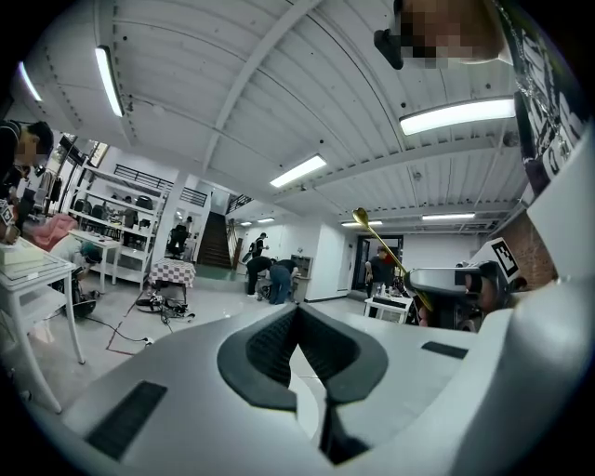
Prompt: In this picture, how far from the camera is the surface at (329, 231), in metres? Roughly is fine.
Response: Approx. 4.34 metres.

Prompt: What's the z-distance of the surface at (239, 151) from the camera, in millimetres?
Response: Approx. 2229 millimetres.

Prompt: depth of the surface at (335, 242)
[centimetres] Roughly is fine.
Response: Approx. 454 centimetres.

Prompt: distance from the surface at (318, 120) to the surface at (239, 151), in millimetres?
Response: Approx. 1539 millimetres.

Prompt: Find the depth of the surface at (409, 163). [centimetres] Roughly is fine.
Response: Approx. 148 centimetres.

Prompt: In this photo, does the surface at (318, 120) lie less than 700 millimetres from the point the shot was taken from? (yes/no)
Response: No.

